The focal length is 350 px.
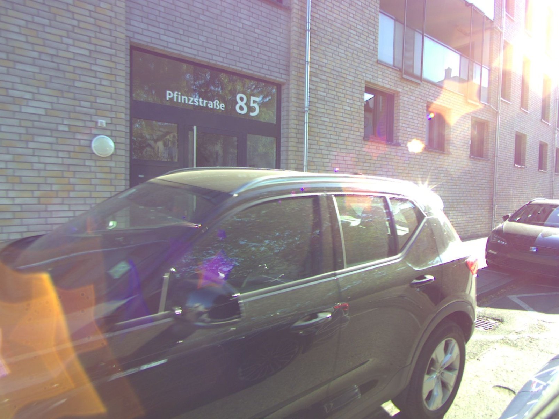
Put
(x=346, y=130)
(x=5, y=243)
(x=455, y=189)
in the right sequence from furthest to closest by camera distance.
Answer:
1. (x=455, y=189)
2. (x=346, y=130)
3. (x=5, y=243)

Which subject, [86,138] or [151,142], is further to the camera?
[151,142]

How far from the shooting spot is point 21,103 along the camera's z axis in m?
3.93

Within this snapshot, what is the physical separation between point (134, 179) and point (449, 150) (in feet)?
29.0

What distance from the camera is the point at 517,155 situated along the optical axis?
1467 cm

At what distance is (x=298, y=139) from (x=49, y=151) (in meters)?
4.10

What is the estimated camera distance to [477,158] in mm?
11366

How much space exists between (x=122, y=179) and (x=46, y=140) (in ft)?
3.26

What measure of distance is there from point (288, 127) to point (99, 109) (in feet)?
11.0

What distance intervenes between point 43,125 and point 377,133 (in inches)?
275

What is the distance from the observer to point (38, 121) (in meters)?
4.04

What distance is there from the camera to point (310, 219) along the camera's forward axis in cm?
319

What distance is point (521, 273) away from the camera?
6.88 meters

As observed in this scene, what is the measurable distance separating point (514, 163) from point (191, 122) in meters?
13.0

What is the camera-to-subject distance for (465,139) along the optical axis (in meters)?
10.9

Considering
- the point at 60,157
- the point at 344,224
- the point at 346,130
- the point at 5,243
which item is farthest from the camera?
the point at 346,130

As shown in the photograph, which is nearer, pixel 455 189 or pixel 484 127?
pixel 455 189

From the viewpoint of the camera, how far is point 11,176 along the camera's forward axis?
12.8 ft

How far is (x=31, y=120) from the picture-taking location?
401 cm

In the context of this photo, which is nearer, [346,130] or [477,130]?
[346,130]

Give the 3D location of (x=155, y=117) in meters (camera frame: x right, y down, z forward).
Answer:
(-1.87, -1.35, 5.16)

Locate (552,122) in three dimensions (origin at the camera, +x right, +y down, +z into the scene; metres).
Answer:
(12.54, -3.85, 16.56)

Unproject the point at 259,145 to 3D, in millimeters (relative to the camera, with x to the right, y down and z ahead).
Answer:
(-448, -1380, 7674)
